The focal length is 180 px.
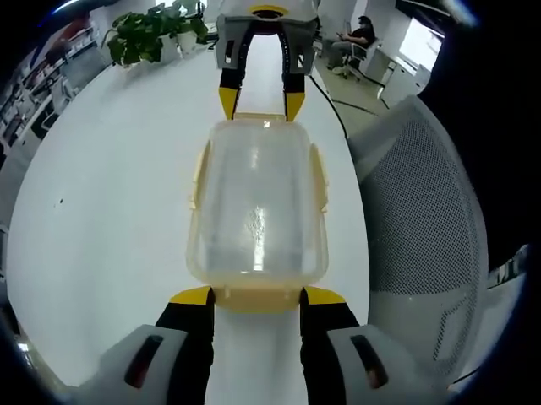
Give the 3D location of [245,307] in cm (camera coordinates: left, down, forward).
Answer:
(1.4, 7.0, 10.7)

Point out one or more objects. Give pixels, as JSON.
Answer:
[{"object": "mesh chair", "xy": [423, 219]}, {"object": "clear food container", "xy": [256, 202]}, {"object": "white table", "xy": [102, 186]}, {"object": "potted plant", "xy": [144, 35]}]

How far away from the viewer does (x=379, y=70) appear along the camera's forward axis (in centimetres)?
202.8

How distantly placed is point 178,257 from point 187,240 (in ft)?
0.081

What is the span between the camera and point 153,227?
0.202m

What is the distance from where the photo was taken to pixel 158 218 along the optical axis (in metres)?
0.208

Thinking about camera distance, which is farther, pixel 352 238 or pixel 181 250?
pixel 352 238

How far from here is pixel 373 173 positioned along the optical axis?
27.5 centimetres

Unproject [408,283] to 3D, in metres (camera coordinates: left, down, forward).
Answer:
(-0.199, 0.111, 0.171)

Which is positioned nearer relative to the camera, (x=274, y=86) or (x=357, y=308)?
(x=357, y=308)

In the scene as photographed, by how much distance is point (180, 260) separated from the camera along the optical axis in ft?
0.625

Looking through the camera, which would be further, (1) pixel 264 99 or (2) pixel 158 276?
(1) pixel 264 99

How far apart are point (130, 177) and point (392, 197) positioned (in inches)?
16.69

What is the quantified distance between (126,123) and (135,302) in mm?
362

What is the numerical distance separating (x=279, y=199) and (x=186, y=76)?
457 millimetres

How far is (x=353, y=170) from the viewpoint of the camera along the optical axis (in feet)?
0.910

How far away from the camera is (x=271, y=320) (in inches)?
6.80

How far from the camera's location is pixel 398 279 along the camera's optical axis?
0.621 feet
